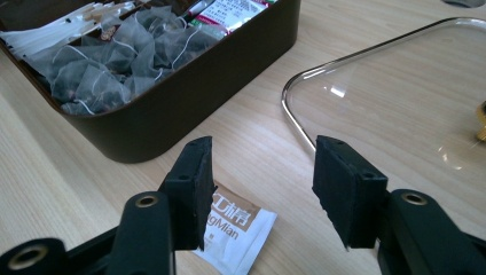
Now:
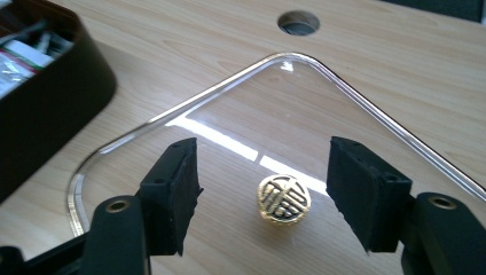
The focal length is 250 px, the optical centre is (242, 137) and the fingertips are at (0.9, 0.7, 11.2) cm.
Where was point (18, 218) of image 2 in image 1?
[239, 116]
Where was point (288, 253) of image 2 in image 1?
out of view
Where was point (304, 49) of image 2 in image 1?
[480, 17]
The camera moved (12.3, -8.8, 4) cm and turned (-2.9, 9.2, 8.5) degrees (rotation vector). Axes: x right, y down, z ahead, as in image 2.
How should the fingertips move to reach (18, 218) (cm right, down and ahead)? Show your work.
Same point in image 1: (239, 116)
Lens distortion: small
Corrected for the turn = (239, 116) rotated by (2.9, -9.2, -8.5) degrees = (194, 106)
Shift in x = 194 − 18 = 176 px
Pixels from centre = 194 − 242 = -48 px
Depth = (focal length × move right − pixels from centre × move ahead) / shift = (250 × 12.3 − (-48) × 4) / 176 = (3075 − (-192)) / 176 = 3267 / 176 = 18.6 cm
Right of the camera ≈ -16.8 cm
Down from the camera ≈ 6.1 cm
Offset = (right, down, depth) − fingertips = (-16.8, 6.1, 18.6) − (0.9, 0.7, 11.2) = (-17.7, 5.4, 7.4) cm
Between the fingers? no
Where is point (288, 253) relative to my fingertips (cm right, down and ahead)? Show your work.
Same point in image 1: out of view, so can't triangulate
Estimated depth ≈ 16.6 cm
Right of the camera = (x − centre x) × depth / focal length = (288 − 242) × 16.6 / 250 = 3.1 cm
Down from the camera = (y − centre y) × depth / focal length = (253 − 137) × 16.6 / 250 = 7.7 cm
Offset = (right, down, depth) − fingertips = (3.1, 7.7, 16.6) − (0.9, 0.7, 11.2) = (2.2, 7.0, 5.4) cm
Between the fingers? no
